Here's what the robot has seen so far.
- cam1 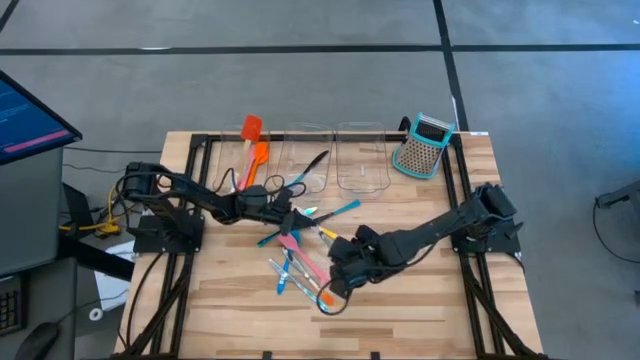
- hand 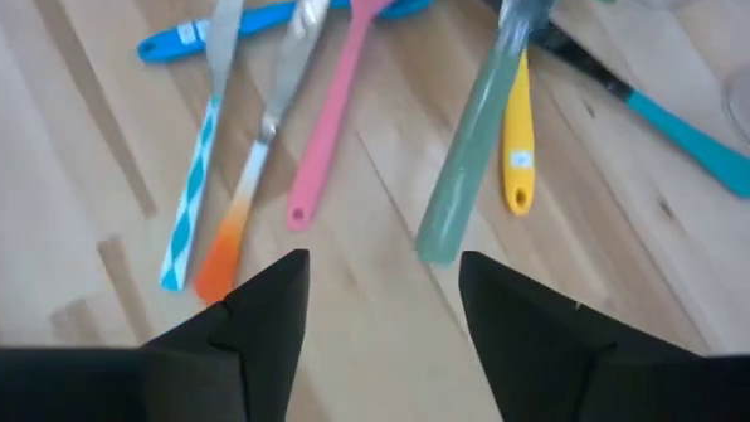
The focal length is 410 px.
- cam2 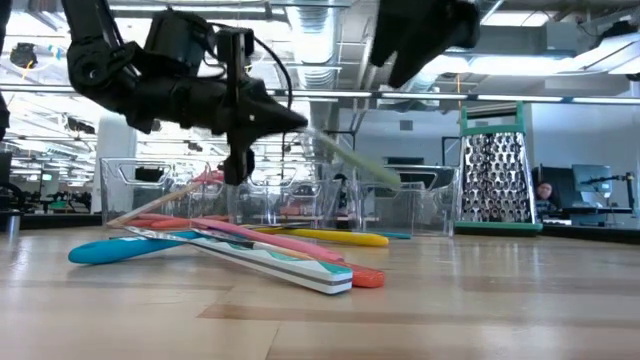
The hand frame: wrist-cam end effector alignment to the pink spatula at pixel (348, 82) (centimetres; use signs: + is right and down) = -1.1, -3.3
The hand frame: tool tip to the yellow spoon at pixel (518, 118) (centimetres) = 18.0
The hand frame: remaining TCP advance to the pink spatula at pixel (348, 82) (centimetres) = 16.5
